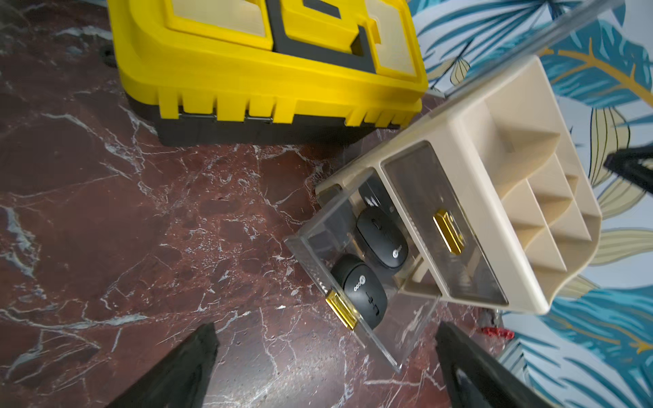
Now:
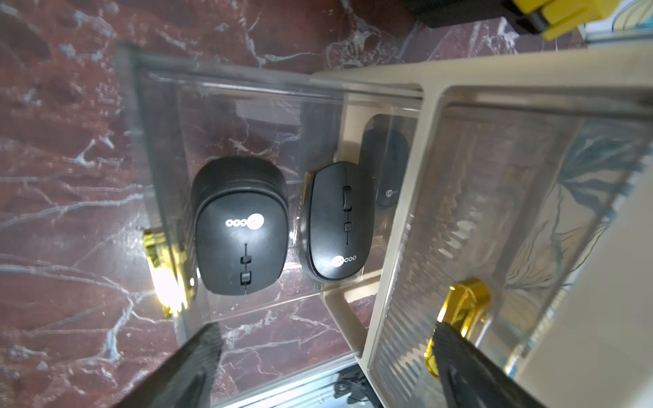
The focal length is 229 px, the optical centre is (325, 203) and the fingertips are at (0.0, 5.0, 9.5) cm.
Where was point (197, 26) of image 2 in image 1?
[241, 207]
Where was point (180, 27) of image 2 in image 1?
[233, 212]
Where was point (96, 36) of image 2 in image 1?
[199, 236]
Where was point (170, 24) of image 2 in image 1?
[229, 213]
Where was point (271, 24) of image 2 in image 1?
[273, 187]
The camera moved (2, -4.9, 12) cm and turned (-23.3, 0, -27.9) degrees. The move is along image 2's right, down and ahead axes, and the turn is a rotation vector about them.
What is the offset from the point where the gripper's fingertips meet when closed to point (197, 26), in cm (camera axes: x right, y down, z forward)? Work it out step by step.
Same point in image 1: (241, 207)
Lens distortion: small
With the camera's turn undone = (241, 207) rotated by (23.3, 0, 27.9) degrees = (264, 66)
Parallax in x = 264 - 197 = 67 px
Pixels from centre = 264 - 325 = -61 px
Depth = (focal length * move right - pixels from centre * move ahead) / parallax = (229 * 2 - (-61) * 12) / 67 = (458 - (-732)) / 67 = 1190 / 67 = 17.8 cm
Right of the camera ~ -10.0 cm
Down from the camera ~ -13.0 cm
From the fingertips = (right, down, depth) - fingertips = (-10.0, -13.0, 17.8) - (0.0, 5.0, 9.5) = (-10.0, -18.0, 8.3) cm
Is that point where the fingertips would close? no
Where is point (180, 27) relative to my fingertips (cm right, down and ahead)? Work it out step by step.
Same point in image 1: (233, 212)
Lens distortion: small
With the camera's turn undone = (233, 212) rotated by (23.3, 0, 27.9) degrees = (254, 67)
Parallax in x = 254 - 180 = 74 px
Pixels from centre = 254 - 325 = -71 px
Depth = (focal length * move right - pixels from centre * move ahead) / parallax = (229 * 2 - (-71) * 12) / 74 = (458 - (-852)) / 74 = 1310 / 74 = 17.7 cm
Right of the camera ~ -11.3 cm
Down from the camera ~ -12.8 cm
From the fingertips = (right, down, depth) - fingertips = (-11.3, -12.8, 17.7) - (0.0, 5.0, 9.5) = (-11.3, -17.8, 8.2) cm
Is that point where the fingertips would close? no
